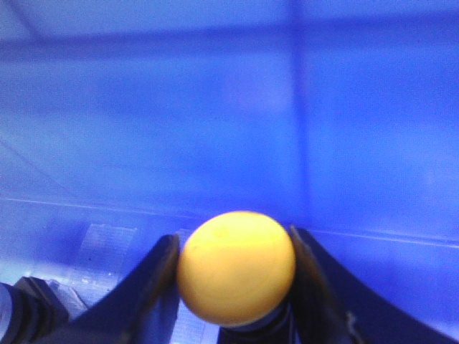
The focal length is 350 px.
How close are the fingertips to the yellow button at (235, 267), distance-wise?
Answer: 2.5 centimeters
